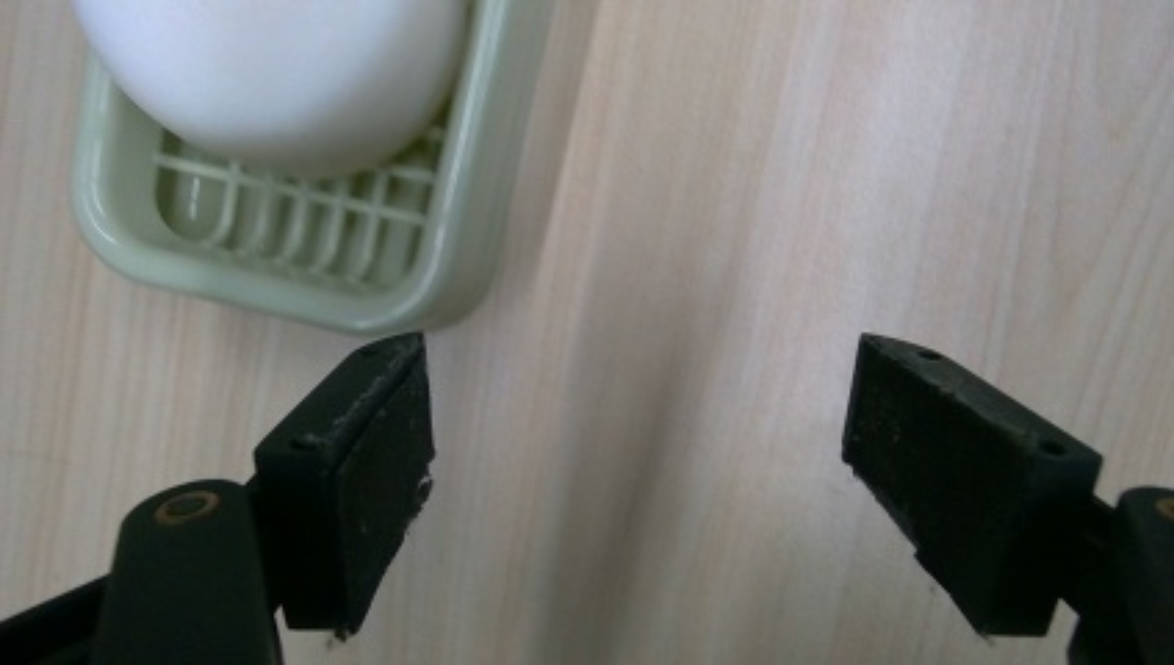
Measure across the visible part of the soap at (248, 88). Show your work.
Physical size ≈ 5.6 cm
Edge pixels: (123, 88), (449, 88)
Size in the image = 449 - 123 = 326 px
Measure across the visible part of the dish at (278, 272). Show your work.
Physical size ≈ 9.5 cm
Edge pixels: (77, 216), (518, 156)
Size in the image = sqrt((518 - 77)^2 + (216 - 156)^2) = 445 px
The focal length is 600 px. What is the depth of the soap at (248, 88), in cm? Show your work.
Depth = focal length * physical size / size in the image = 600 * 5.6 / 326 = 10.3 cm
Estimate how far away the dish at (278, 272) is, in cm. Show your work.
Depth = focal length * physical size / size in the image = 600 * 9.5 / 445 = 12.8 cm
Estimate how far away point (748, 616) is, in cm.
15.6
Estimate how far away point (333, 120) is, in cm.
10.5
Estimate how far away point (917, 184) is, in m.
0.14
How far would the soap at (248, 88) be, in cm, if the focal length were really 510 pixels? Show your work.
Depth = focal length * physical size / size in the image = 510 * 5.6 / 326 = 8.8 cm
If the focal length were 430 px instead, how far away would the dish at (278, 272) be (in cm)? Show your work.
Depth = focal length * physical size / size in the image = 430 * 9.5 / 445 = 9.2 cm
